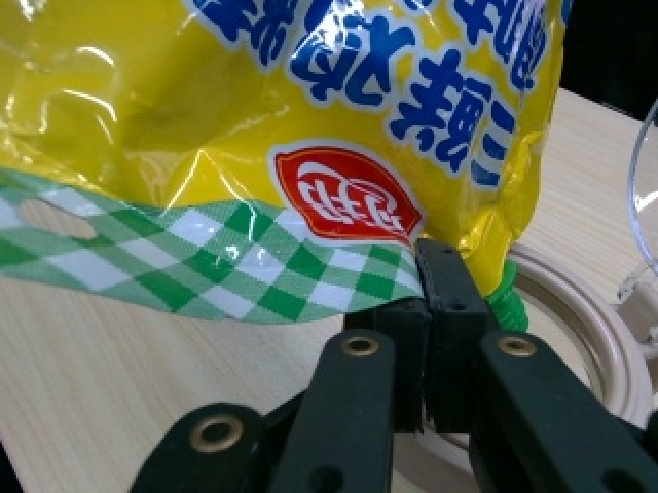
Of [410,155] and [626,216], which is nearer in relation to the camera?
[410,155]

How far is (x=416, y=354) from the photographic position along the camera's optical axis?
7.8cm

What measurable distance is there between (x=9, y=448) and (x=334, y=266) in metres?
0.168

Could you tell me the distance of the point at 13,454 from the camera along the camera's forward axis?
177mm

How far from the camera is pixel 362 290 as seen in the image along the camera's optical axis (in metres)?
0.082

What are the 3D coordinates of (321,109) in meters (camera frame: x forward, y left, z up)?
(0.092, 0.001, 0.028)

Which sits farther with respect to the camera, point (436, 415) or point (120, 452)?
point (120, 452)

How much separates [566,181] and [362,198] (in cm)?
33.0

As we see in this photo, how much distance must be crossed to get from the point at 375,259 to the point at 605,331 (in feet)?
0.260

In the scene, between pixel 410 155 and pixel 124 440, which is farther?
pixel 124 440

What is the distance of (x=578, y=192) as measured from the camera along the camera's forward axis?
34.9 centimetres

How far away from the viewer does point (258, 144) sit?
9.2 centimetres

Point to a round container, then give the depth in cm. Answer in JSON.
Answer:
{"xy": [595, 339], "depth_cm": 12.3}

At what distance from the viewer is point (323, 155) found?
0.310ft

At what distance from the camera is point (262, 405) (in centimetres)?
19.7

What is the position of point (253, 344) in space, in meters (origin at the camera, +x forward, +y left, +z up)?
(0.220, 0.036, -0.047)

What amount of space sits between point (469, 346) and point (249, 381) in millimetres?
150

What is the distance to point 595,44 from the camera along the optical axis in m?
1.640
